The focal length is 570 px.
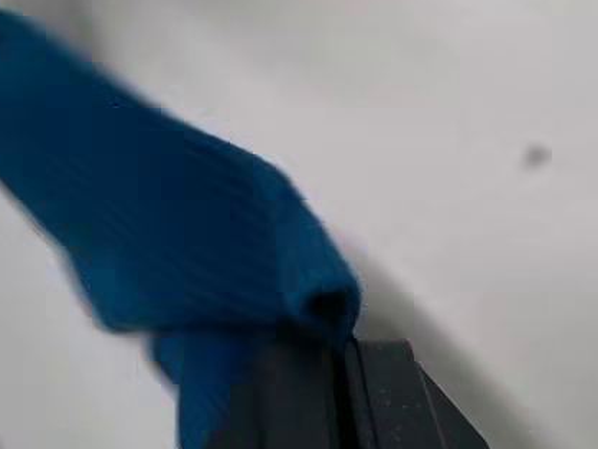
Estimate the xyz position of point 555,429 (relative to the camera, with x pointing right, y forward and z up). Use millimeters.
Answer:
(58, 124, -46)

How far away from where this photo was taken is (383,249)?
6.06 inches

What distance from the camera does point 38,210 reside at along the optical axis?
0.483 ft

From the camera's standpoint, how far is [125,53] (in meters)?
0.219

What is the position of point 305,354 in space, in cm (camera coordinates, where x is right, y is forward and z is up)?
(0.1, 7.3, -1.7)

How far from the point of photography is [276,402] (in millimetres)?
66

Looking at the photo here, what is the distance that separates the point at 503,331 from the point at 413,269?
0.027 meters

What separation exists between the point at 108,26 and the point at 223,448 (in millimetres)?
209

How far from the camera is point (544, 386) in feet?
0.423

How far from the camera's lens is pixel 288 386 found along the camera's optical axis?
68 mm

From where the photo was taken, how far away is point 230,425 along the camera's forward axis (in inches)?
2.52

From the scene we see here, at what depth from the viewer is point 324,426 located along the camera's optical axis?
6.3 cm

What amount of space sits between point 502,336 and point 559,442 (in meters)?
0.027

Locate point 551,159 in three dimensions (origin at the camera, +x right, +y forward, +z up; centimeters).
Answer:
(6.7, 15.4, 1.7)

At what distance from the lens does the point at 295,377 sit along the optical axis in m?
0.069
